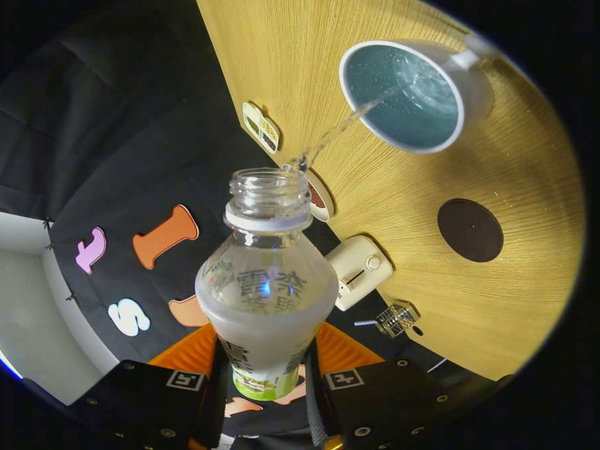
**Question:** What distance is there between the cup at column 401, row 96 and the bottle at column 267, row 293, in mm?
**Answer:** Straight-line distance, the cup at column 401, row 96 to the bottle at column 267, row 293: 198 millimeters.

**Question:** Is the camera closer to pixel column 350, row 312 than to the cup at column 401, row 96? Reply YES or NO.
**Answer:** NO

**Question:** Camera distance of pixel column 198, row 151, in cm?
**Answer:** Pixel column 198, row 151 sits 82.7 centimeters from the camera.

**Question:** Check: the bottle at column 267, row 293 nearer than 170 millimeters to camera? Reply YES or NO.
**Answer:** YES

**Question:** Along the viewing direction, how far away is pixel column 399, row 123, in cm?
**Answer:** In camera coordinates, pixel column 399, row 123 has a depth of 14.4 centimeters.

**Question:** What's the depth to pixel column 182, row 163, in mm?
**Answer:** The distance from the camera to pixel column 182, row 163 is 818 millimeters.

